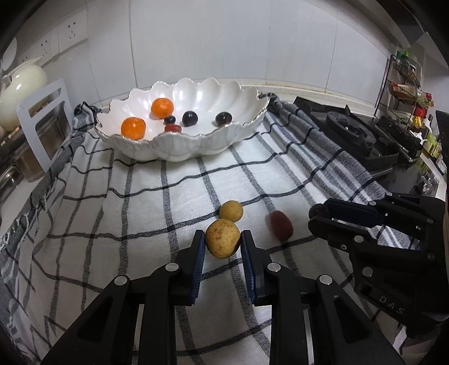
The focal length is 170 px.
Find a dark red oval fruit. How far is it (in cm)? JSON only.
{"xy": [281, 229], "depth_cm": 15.5}
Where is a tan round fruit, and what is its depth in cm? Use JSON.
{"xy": [222, 242], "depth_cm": 10.6}
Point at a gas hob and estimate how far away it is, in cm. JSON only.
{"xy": [354, 135], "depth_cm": 22.5}
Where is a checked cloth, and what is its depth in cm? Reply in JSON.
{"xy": [140, 202], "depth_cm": 18.3}
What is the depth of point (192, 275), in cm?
7.5
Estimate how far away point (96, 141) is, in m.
0.283
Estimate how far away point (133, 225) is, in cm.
16.2
